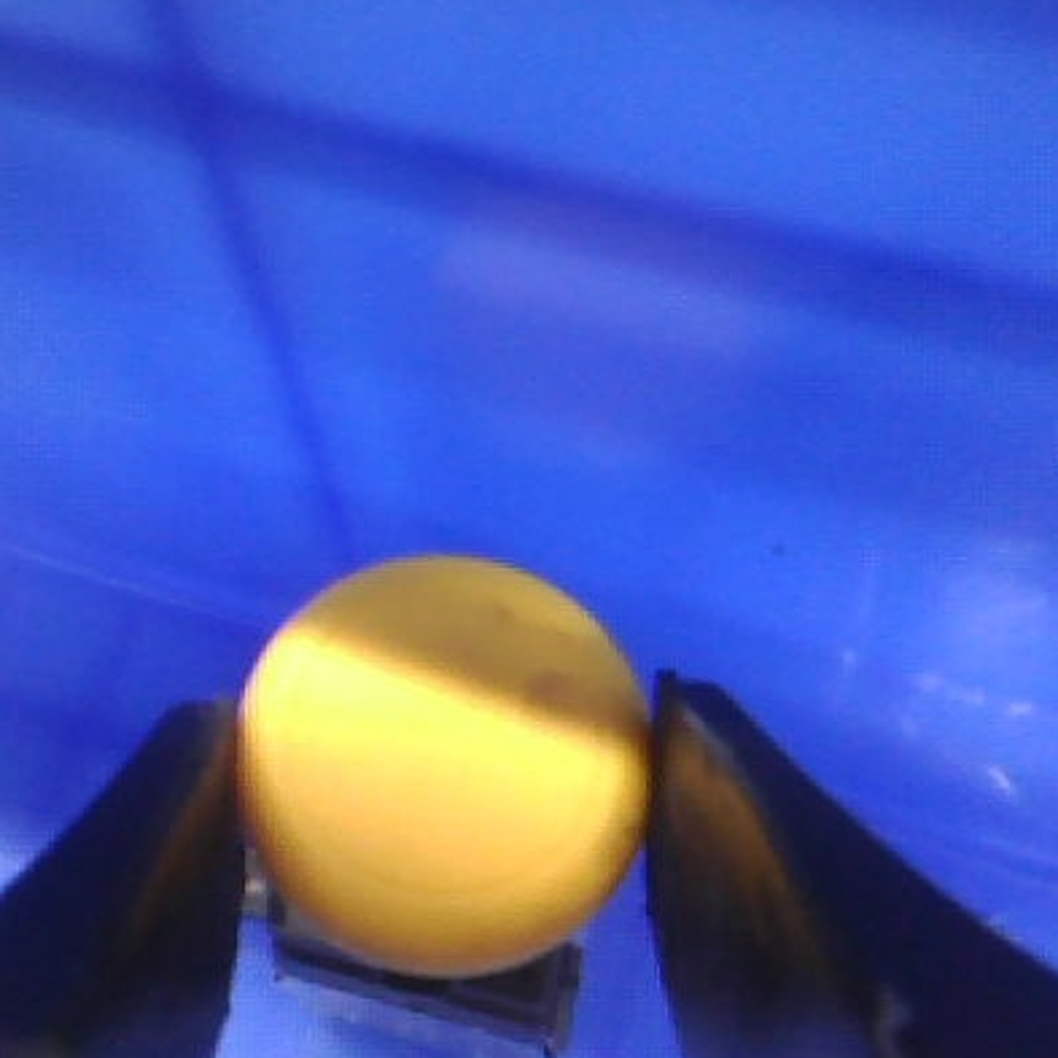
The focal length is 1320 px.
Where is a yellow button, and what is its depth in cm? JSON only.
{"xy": [442, 747], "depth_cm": 11.1}
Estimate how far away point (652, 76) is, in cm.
7.6
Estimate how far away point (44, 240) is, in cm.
11.8
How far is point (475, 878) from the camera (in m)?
0.108
